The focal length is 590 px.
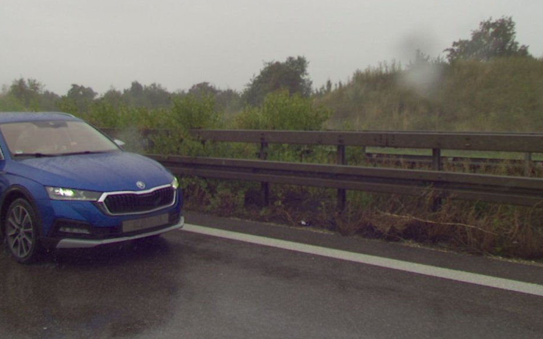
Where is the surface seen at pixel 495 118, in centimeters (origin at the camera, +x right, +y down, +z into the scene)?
(1170, -268, 3129)

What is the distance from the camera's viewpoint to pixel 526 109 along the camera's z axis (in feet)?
103

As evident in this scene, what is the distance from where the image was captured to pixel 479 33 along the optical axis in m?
73.9

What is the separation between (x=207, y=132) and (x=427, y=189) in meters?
3.76

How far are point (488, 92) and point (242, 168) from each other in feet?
96.4

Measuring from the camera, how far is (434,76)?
39.1 m

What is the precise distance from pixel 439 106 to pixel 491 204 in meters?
28.7

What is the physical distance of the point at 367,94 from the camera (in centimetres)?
3983

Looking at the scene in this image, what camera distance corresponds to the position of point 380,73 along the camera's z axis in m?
41.2

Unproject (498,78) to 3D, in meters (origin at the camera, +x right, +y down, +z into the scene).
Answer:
(13.53, -5.33, 35.47)

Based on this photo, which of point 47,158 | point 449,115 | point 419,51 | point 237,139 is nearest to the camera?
point 47,158

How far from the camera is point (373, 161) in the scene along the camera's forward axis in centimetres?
855

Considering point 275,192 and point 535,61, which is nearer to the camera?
point 275,192

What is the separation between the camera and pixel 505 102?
3249 cm

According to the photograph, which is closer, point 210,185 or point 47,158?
point 47,158

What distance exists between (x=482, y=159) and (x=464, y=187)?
115 inches

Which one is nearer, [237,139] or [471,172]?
[471,172]

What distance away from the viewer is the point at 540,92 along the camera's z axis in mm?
32963

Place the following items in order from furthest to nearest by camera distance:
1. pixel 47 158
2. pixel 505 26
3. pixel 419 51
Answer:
pixel 505 26
pixel 419 51
pixel 47 158

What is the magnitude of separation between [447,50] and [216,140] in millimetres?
72079

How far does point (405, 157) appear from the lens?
10031mm

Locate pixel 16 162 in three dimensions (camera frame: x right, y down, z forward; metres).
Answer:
(-2.66, -0.07, 6.01)

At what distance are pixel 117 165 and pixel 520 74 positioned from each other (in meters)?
33.9
